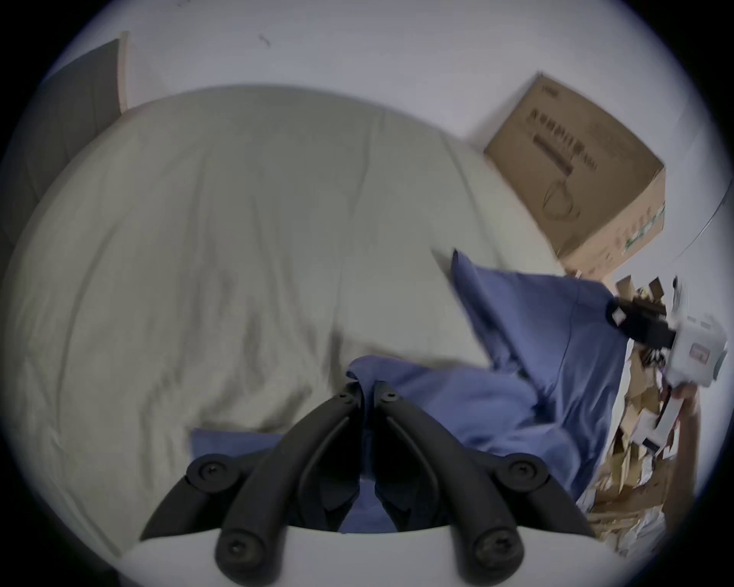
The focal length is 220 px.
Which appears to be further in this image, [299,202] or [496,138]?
[496,138]

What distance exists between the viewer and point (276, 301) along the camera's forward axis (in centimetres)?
16.4

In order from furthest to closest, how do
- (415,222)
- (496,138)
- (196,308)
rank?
1. (496,138)
2. (415,222)
3. (196,308)

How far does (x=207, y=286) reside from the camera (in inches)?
5.77

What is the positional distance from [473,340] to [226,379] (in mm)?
235

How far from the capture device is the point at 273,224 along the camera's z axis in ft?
0.636

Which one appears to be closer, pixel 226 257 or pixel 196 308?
pixel 196 308

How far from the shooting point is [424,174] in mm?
357

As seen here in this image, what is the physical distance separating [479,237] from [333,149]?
0.276 meters

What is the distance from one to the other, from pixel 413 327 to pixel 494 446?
0.488 ft

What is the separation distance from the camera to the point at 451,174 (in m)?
0.412

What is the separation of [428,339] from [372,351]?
58 millimetres

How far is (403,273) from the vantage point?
0.222 meters

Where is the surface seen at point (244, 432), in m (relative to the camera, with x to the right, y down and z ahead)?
(-0.081, 0.091, 0.110)

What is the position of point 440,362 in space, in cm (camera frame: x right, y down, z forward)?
(6.9, 6.4, 19.2)

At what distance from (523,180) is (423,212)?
64.6 cm

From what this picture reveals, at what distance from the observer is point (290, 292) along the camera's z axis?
17.1 cm

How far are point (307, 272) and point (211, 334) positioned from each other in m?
0.095

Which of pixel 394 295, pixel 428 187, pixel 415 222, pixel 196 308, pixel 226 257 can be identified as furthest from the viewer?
pixel 428 187

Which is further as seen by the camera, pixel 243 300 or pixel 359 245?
pixel 359 245

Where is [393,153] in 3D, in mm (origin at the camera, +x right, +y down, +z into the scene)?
(50, -268, 356)

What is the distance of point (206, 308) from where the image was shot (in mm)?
139

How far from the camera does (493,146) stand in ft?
2.295
